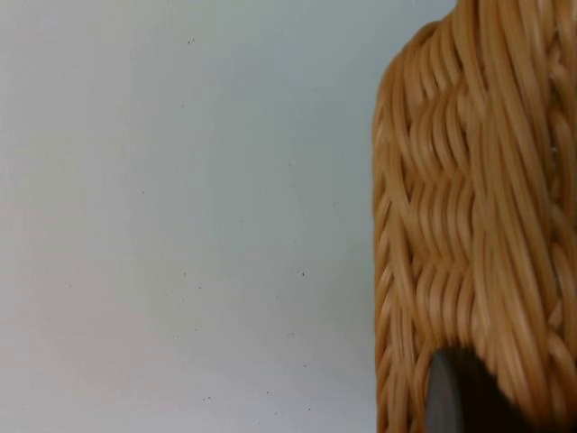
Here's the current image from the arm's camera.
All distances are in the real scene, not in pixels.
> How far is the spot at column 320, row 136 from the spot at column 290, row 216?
approximately 5.4 cm
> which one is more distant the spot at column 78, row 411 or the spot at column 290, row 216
the spot at column 290, row 216
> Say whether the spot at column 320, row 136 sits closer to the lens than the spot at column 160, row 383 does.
no
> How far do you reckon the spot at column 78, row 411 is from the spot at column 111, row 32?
approximately 17.9 cm
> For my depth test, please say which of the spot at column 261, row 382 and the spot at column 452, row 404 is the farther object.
the spot at column 261, row 382
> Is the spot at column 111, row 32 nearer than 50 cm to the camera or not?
yes
